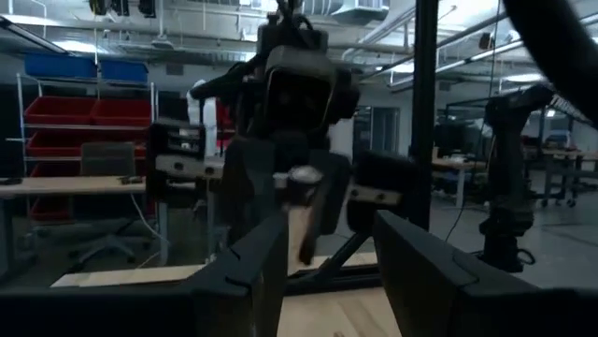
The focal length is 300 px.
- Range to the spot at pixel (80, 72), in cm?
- 309 cm.
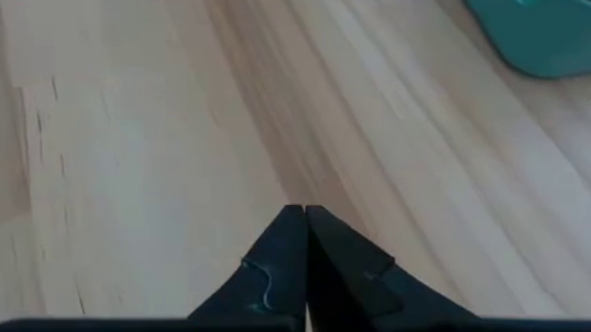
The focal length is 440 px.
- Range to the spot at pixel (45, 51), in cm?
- 23 cm.
